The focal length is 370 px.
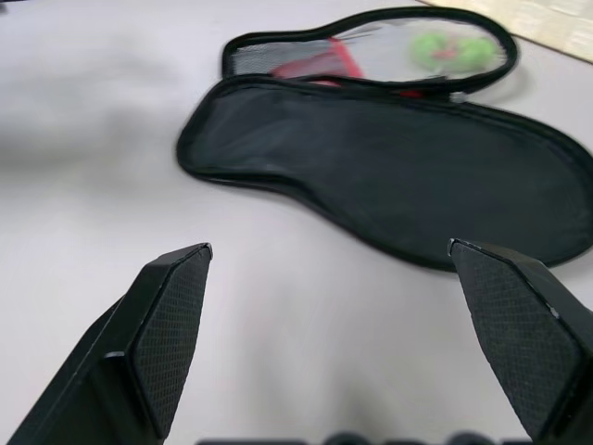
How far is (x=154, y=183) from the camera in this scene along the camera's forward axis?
0.764 ft

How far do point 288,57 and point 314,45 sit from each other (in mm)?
36

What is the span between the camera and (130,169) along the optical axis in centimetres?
24.2

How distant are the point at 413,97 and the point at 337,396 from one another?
23.7cm

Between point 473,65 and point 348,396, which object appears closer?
point 348,396

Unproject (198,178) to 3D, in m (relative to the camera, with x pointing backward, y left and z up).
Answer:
(-0.236, 0.060, 0.029)

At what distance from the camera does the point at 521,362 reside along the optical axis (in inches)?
2.82

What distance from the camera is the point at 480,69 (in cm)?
33.1

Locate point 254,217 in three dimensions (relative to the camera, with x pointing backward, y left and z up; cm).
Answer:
(-21.1, 2.1, 0.3)

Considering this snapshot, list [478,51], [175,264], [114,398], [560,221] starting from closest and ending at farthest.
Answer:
[114,398], [175,264], [560,221], [478,51]

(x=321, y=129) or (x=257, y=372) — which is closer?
(x=257, y=372)

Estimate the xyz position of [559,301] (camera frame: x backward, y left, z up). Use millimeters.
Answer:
(-66, -49, -14)

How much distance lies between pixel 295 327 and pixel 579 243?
160 mm

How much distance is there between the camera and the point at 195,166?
24.3 centimetres

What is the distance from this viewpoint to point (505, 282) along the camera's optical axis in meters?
0.08

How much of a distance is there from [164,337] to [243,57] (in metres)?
0.34

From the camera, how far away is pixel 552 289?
0.227 ft

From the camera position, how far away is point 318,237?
0.20 m

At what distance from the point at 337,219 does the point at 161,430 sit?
0.497ft

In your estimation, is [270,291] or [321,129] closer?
[270,291]

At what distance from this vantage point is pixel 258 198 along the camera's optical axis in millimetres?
223

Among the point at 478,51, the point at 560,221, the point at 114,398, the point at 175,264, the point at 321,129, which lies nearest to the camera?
the point at 114,398
